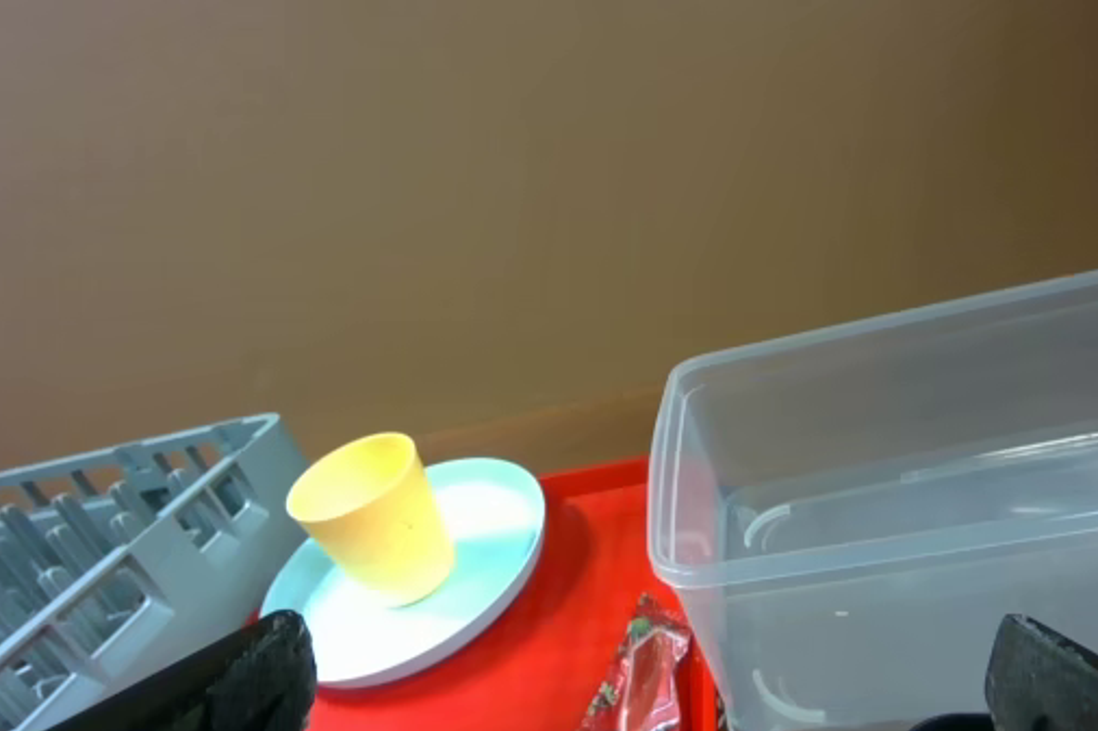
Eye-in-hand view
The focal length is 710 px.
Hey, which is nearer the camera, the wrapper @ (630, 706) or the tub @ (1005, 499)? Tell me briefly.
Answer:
Of the wrapper @ (630, 706) and the tub @ (1005, 499), the shallower in depth is the wrapper.
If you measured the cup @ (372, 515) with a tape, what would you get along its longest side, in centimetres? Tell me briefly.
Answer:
Measured along its longest side, the cup @ (372, 515) is about 10.1 cm.
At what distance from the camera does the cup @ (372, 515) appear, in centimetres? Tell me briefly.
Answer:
The camera sees the cup @ (372, 515) at a depth of 37.0 cm.
